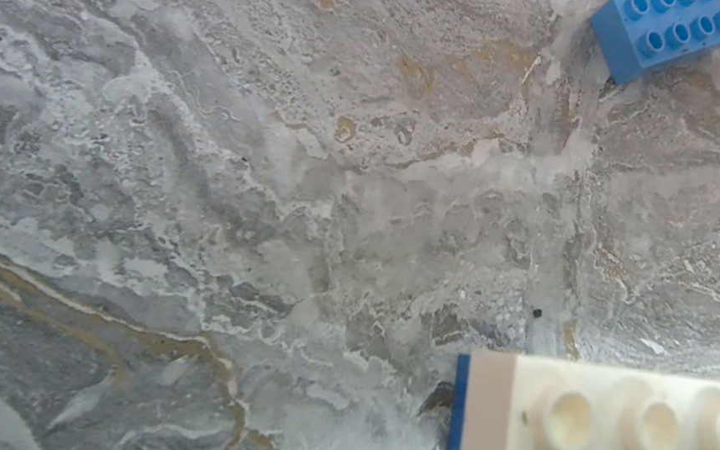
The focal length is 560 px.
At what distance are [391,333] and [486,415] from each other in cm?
10.9

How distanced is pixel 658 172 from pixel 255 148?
16.2 centimetres

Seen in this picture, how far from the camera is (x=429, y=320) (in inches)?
7.80

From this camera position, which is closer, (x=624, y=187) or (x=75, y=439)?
(x=75, y=439)

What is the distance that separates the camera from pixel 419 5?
21.5cm

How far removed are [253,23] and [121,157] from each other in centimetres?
5.7

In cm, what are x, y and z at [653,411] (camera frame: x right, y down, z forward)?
(4.6, 2.8, 8.3)

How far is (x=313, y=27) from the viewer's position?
0.21 m

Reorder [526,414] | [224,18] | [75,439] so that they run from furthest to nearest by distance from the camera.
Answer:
[224,18]
[75,439]
[526,414]

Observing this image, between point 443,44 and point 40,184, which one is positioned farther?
point 443,44

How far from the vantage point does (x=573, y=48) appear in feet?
0.74

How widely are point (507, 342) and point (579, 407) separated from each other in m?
0.12

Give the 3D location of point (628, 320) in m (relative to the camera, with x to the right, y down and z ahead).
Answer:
(0.107, 0.037, 0.210)

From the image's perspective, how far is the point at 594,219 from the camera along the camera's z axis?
21.4 cm

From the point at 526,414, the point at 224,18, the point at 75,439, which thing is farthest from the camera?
the point at 224,18

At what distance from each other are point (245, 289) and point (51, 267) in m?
0.05

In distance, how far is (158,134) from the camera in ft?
0.64

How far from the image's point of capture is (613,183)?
21.8 cm

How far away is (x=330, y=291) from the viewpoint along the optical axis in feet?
0.64

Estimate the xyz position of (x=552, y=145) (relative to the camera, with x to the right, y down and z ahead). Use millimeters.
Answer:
(77, -29, 216)

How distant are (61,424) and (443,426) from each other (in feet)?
0.34

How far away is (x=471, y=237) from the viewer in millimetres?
205
